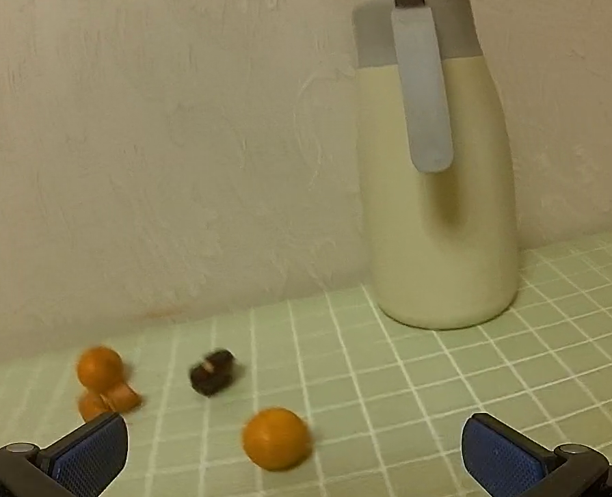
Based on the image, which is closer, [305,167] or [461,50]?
[461,50]

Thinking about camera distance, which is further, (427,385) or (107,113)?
(107,113)

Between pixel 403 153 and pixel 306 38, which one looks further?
pixel 306 38

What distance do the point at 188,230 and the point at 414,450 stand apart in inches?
12.29

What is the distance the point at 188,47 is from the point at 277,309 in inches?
10.50

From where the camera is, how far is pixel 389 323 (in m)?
0.44

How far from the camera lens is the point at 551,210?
529 mm

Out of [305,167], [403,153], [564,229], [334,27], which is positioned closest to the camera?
[403,153]

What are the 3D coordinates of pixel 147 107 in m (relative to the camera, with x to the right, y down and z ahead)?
(-0.148, -0.135, 0.456)

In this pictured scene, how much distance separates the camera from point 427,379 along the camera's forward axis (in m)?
0.36

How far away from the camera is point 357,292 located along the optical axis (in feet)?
1.65

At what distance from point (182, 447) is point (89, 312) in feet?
0.81

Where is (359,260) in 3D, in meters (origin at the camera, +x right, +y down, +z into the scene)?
(0.055, 0.012, 0.529)

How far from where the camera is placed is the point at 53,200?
474 mm

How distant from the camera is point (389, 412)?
1.091 ft

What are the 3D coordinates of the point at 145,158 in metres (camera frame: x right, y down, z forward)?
(-0.154, -0.088, 0.473)

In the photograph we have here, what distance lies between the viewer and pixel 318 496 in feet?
0.89

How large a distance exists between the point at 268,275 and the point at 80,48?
0.30 metres

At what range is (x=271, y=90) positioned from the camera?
1.523 feet

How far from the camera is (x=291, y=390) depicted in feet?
1.23

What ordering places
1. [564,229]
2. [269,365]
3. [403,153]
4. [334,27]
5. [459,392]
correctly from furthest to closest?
1. [564,229]
2. [334,27]
3. [269,365]
4. [403,153]
5. [459,392]

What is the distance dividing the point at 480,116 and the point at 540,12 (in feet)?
0.72

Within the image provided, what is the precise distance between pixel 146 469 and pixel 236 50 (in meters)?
0.36
